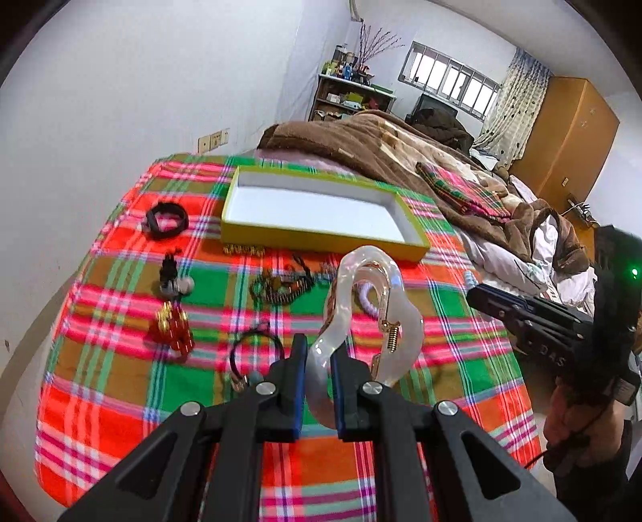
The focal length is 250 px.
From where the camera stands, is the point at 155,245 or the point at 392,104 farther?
the point at 392,104

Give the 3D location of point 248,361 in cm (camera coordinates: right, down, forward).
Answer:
(-5.7, 7.1, 19.2)

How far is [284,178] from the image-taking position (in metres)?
0.37

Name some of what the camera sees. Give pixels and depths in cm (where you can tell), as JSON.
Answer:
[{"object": "plaid cloth", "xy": [120, 402]}, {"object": "yellow tray", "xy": [321, 237], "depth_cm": 28.4}, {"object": "black hair tie", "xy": [167, 221]}]

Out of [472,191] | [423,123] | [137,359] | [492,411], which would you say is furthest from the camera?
[423,123]

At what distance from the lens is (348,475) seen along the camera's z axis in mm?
142

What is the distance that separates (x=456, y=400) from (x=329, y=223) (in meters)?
0.28

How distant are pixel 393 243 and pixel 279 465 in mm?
273

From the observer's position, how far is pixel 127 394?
0.452ft

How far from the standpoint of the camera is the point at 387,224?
384 mm

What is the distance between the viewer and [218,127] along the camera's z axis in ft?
3.45

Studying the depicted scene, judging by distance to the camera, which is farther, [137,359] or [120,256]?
[120,256]

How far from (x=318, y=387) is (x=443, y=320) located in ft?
0.78

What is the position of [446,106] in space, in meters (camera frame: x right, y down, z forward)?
(1.335, -1.745, 1.824)

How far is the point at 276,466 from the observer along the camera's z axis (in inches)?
5.42

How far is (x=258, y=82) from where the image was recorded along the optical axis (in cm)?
110.7

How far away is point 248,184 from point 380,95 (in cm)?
223.3

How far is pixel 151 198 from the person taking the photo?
11.59 inches
